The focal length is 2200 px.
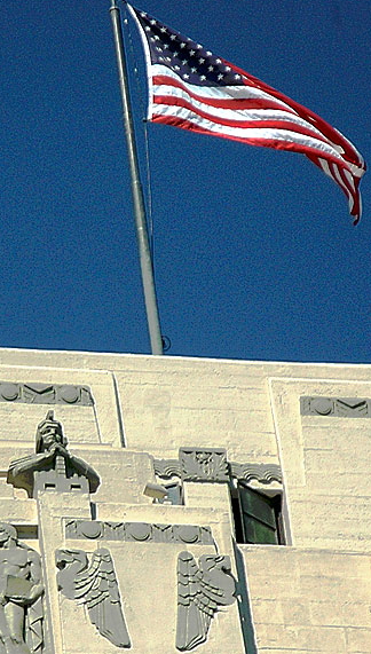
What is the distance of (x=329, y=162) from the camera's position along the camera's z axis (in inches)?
1543

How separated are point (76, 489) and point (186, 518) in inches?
66.0

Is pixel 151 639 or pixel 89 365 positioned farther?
pixel 89 365

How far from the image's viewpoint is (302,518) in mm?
34663

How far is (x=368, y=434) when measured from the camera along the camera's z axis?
118 feet

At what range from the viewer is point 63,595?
102 ft

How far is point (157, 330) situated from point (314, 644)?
306 inches

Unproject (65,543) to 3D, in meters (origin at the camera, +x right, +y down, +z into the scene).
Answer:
(-1.72, 3.10, 31.56)

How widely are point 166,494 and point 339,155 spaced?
8383 mm

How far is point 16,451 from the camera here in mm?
33867

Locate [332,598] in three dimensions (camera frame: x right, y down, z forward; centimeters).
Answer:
(219, 404, 3282)

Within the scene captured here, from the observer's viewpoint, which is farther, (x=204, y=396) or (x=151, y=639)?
(x=204, y=396)

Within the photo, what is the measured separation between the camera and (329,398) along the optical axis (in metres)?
36.5

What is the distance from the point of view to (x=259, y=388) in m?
36.7

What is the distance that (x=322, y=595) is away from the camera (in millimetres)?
32821

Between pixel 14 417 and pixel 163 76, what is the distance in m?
7.46

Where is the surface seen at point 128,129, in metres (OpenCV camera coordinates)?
(-1.03, -3.58, 40.00)

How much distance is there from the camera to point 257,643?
32.1m

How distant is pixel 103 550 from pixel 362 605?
4153mm

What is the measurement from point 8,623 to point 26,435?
4.65m
